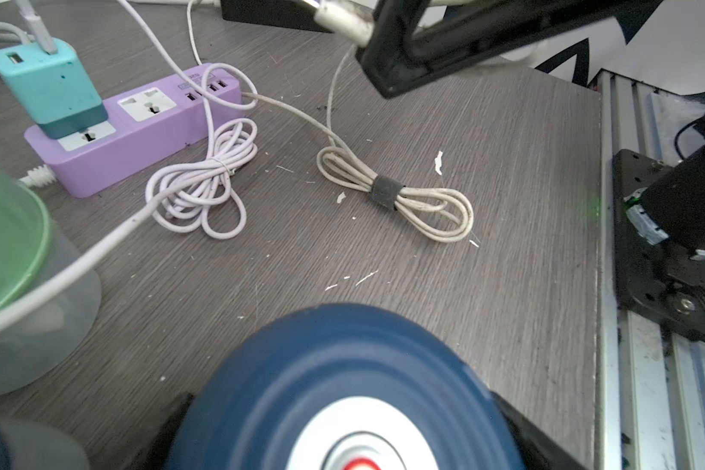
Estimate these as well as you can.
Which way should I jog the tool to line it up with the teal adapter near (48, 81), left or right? left
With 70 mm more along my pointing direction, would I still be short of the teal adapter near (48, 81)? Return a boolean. true
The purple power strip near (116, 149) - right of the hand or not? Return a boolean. false
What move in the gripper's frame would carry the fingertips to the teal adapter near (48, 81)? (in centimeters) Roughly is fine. 18 cm left; 9 cm up; 14 cm forward
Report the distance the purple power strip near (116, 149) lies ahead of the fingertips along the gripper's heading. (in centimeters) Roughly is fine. about 16 cm
